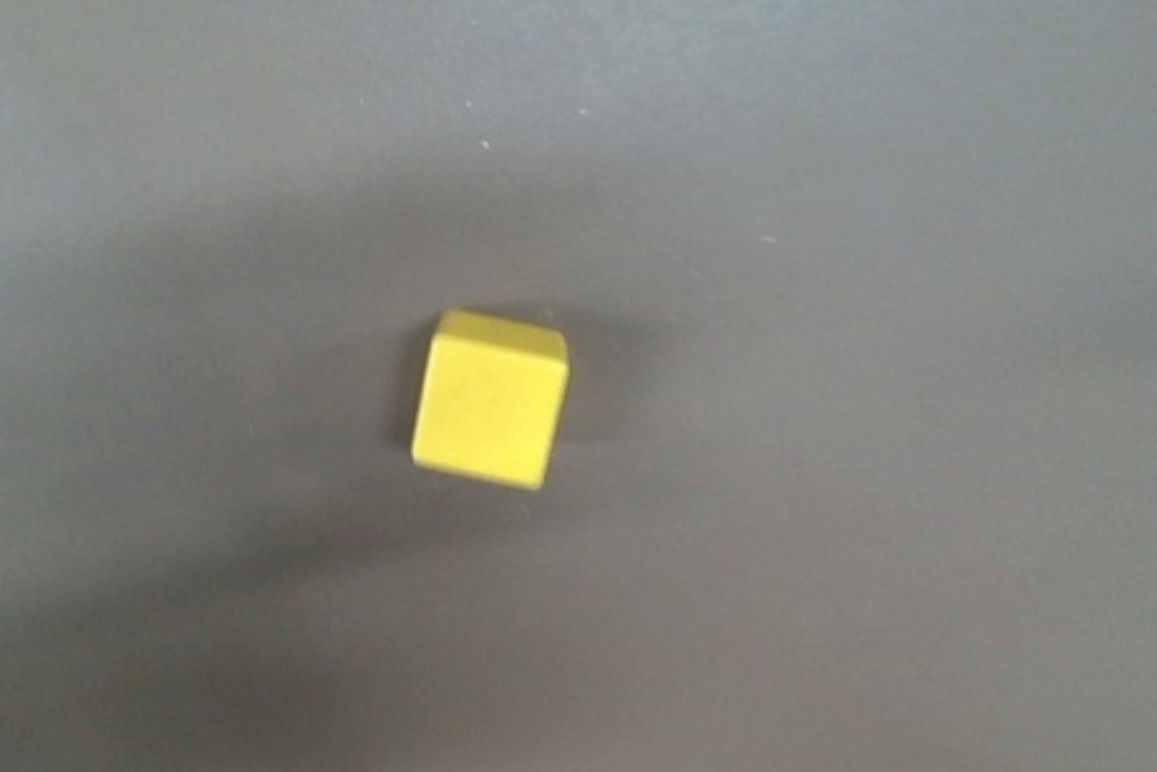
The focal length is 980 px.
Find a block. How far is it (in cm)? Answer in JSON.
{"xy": [492, 402], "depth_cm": 36.8}
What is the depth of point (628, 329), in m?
0.40
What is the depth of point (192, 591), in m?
0.45
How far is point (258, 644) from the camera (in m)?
0.46
